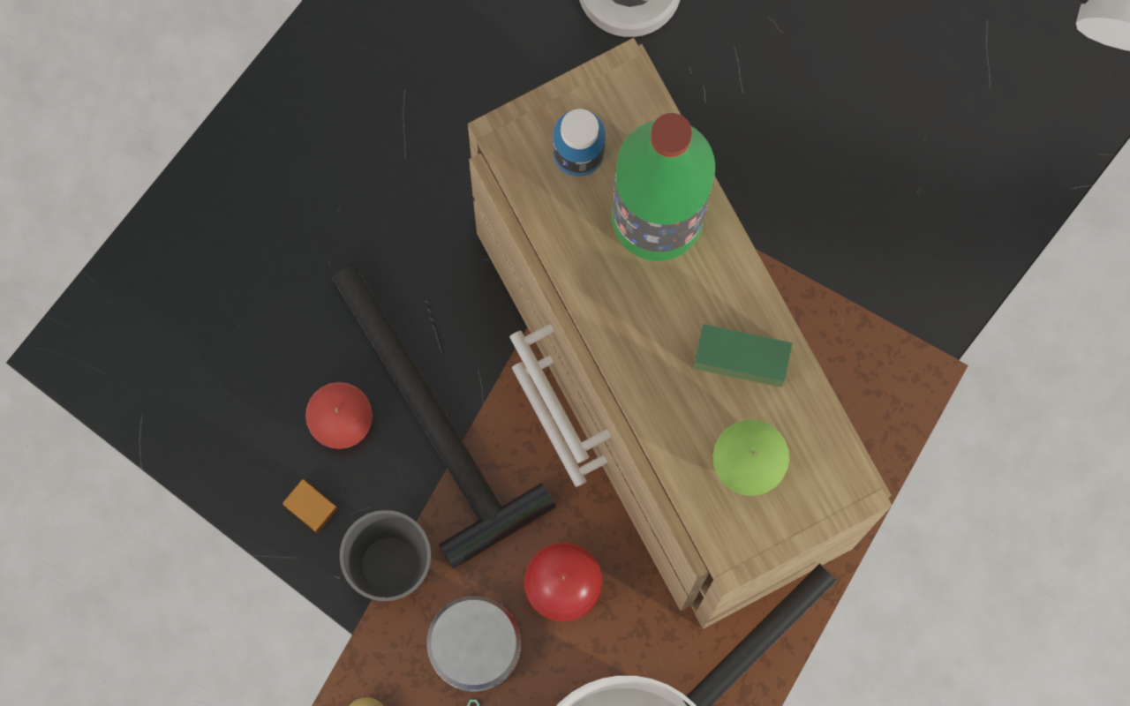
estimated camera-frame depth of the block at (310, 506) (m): 2.97
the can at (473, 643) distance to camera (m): 2.93
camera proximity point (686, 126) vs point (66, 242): point (686, 126)
